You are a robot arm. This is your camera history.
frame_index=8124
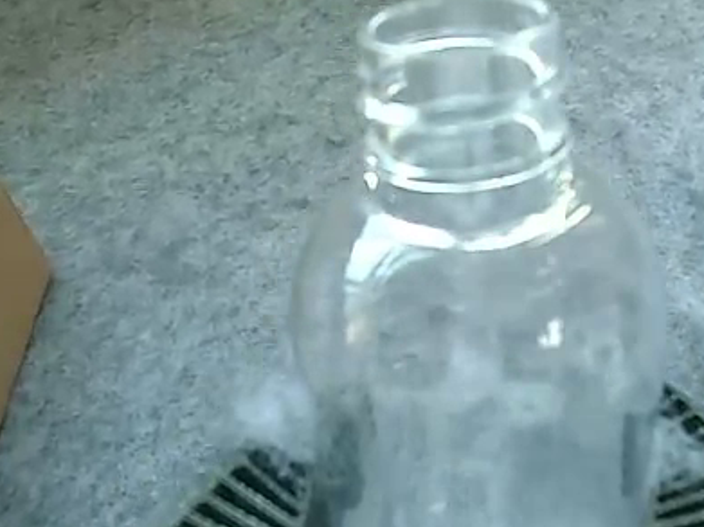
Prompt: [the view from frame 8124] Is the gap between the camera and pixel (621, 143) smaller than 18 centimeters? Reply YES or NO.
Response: NO

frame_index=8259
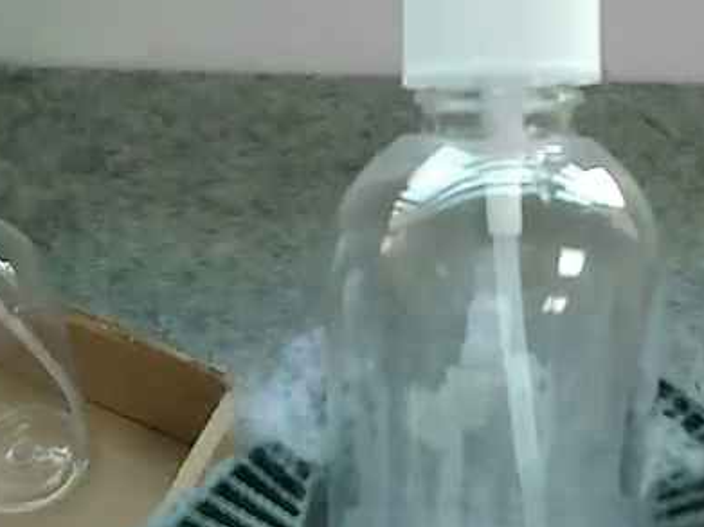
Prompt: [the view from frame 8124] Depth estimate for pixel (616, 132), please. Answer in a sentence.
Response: The z-distance from the camera to pixel (616, 132) is 25.6 centimeters.

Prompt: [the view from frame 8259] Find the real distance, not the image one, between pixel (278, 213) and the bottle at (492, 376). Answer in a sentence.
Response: The direct distance between pixel (278, 213) and the bottle at (492, 376) works out to 26.3 centimeters.

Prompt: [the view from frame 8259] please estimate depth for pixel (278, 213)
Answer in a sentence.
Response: The distance from the camera to pixel (278, 213) is 34.0 centimeters.

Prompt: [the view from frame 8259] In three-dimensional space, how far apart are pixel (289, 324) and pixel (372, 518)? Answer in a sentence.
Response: The distance from pixel (289, 324) to pixel (372, 518) is 21.1 centimeters.

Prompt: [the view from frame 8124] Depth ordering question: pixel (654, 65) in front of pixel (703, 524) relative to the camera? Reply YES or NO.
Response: NO

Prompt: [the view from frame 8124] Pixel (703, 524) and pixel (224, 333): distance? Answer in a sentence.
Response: Between pixel (703, 524) and pixel (224, 333), the distance is 16.1 centimeters.

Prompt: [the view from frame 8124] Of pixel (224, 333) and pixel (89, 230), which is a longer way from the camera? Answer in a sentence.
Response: Of pixel (224, 333) and pixel (89, 230), the one with the larger depth is pixel (89, 230).

